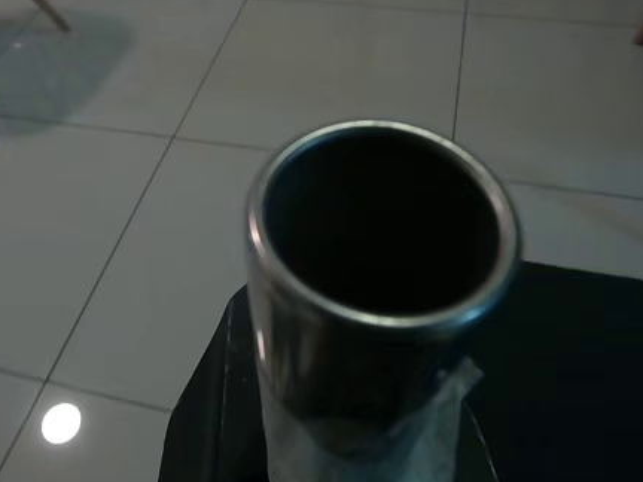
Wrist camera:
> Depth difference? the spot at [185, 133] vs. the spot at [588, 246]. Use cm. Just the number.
16.8
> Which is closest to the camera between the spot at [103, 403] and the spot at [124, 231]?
spot at [103, 403]
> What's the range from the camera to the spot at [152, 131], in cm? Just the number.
115.1
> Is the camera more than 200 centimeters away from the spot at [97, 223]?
Nope.
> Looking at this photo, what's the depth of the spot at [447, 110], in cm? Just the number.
118.0
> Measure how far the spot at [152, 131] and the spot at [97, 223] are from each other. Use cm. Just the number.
24.0
